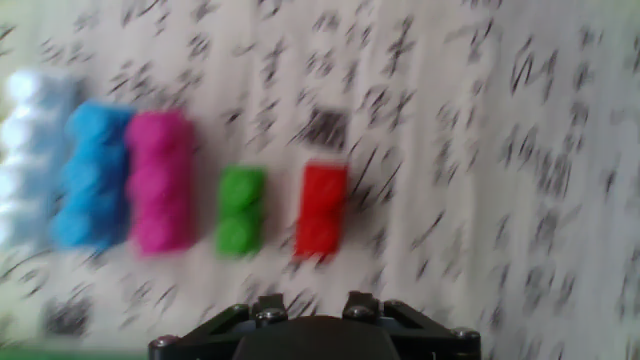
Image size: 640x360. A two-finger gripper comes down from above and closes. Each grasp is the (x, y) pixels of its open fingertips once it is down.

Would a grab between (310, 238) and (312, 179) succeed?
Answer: No

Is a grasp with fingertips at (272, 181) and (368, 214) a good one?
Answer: Yes

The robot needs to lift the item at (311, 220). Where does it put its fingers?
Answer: [[283, 205], [354, 213]]

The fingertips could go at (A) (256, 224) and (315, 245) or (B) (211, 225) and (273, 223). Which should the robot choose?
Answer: B

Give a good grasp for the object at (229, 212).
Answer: [[225, 262], [256, 156]]

